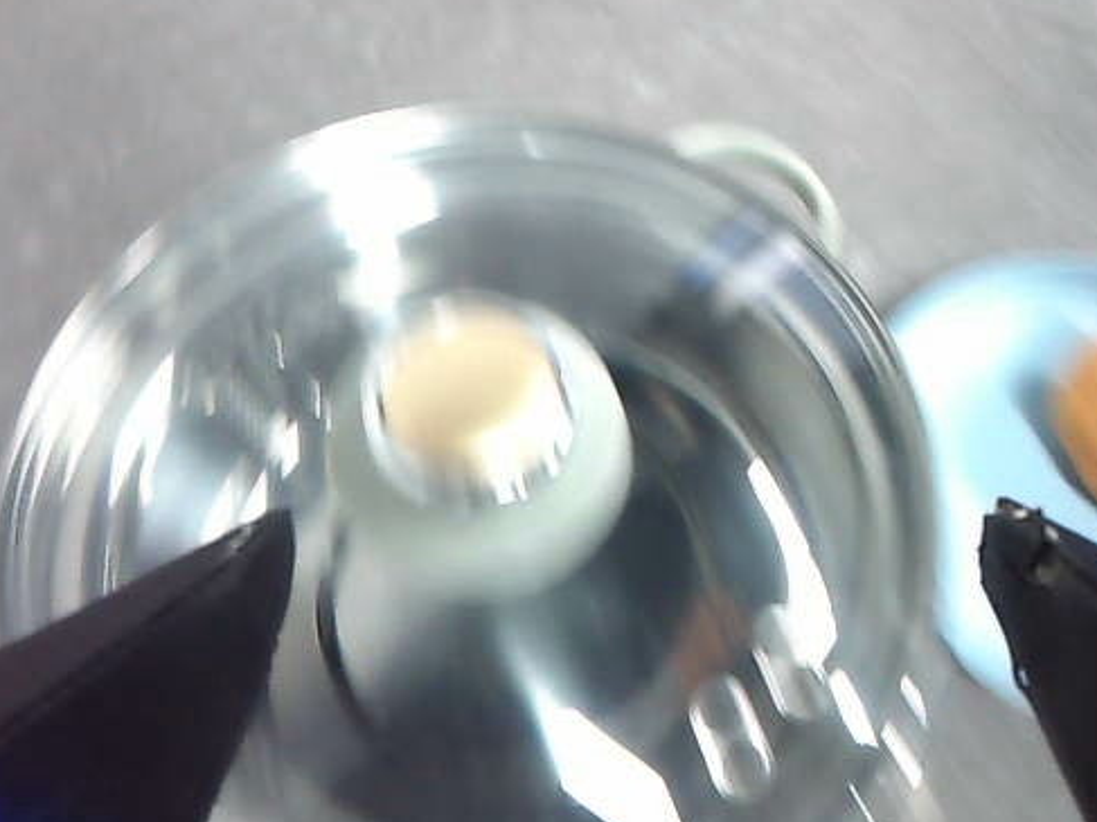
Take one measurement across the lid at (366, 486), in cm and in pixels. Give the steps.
Real span ~ 25.6 cm
Opposite edges: (3, 485), (924, 490)
Span in pixels = sqrt((924 - 3)**2 + (490 - 485)**2) = 921 px
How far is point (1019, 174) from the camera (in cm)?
50.1
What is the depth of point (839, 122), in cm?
51.3
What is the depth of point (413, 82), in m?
0.52
